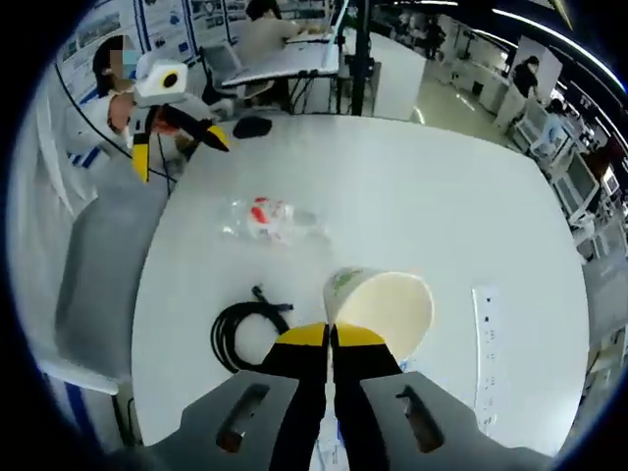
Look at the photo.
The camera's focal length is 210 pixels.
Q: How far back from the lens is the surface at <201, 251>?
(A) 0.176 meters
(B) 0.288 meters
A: (B) 0.288 meters
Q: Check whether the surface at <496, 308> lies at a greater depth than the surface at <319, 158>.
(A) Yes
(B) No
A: (B) No
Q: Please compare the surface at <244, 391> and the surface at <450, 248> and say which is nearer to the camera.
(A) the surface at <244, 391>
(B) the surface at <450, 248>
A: (A) the surface at <244, 391>
